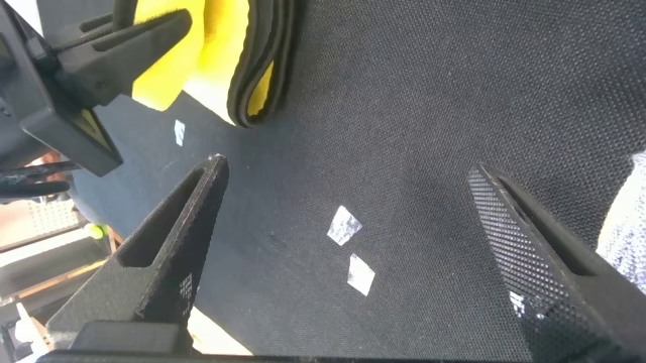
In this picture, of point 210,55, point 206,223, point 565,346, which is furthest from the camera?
point 210,55

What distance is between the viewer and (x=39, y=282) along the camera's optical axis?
203.4 cm

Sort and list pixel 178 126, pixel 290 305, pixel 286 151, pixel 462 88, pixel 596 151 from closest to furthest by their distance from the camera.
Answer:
pixel 596 151, pixel 462 88, pixel 286 151, pixel 290 305, pixel 178 126

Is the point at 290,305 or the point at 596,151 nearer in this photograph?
the point at 596,151

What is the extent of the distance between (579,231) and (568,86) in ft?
0.213

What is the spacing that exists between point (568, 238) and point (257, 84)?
7.46 inches

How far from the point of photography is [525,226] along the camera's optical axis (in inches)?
3.71

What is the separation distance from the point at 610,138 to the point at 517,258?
0.082 m

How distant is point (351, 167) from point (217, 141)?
0.141 m

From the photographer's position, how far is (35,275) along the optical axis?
2.073m

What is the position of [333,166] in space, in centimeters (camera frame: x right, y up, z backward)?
(0.9, 1.2, -22.3)

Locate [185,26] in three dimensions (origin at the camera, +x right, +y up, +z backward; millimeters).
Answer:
(-78, 92, -188)

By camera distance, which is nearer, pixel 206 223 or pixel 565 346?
pixel 565 346

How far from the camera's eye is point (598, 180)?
5.48 inches

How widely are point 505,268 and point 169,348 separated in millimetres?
97

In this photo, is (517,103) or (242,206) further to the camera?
(242,206)

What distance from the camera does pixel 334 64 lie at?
0.668 ft

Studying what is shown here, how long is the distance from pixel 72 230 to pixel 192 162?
8.898 feet

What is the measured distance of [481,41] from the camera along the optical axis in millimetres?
153

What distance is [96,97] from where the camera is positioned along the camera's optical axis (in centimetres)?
18.1

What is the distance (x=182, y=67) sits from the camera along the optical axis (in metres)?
0.206

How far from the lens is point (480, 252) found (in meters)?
0.177

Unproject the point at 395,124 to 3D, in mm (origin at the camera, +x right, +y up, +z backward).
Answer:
(43, 35, -189)
